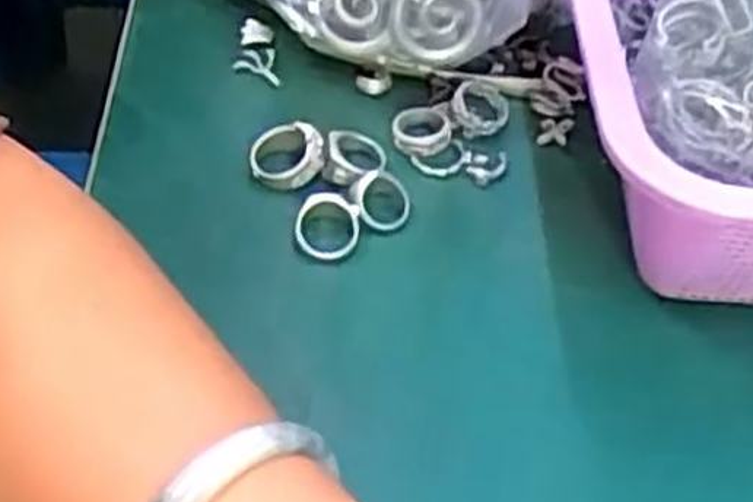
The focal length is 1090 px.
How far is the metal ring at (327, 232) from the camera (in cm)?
39.2
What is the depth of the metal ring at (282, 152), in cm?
41.4
